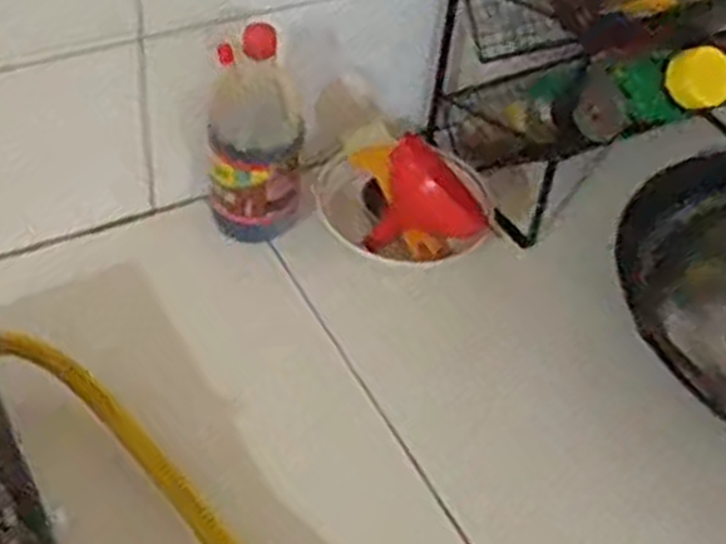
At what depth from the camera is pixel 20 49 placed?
76.9 centimetres

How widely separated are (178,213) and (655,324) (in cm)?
43.8

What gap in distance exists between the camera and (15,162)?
0.832m

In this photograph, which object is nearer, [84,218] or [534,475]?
[84,218]

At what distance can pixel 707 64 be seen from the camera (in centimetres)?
81.9

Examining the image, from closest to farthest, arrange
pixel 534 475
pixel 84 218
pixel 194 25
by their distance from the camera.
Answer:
pixel 194 25
pixel 84 218
pixel 534 475

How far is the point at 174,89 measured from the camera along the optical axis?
0.825 metres

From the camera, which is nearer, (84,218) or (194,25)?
(194,25)

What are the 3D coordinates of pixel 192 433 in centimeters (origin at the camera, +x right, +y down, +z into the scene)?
(-13.8, 12.6, 77.0)

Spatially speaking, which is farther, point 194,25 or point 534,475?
point 534,475

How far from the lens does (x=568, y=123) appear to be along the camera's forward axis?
86.3 cm

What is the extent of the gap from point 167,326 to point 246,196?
5.44 inches

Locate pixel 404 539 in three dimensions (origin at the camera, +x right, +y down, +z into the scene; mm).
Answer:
(28, 191, 716)

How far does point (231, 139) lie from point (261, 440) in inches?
9.96

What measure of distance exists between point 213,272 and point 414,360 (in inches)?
8.79

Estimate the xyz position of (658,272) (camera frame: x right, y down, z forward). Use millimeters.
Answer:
(232, -2, 772)

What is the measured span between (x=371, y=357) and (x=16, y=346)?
369mm

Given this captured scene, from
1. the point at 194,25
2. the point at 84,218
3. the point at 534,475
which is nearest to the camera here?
the point at 194,25

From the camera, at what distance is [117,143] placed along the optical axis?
84.9 cm

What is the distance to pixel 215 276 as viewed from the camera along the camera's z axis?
890 millimetres

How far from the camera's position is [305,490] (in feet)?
2.430

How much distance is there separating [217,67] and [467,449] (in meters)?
0.452

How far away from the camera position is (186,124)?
851 mm
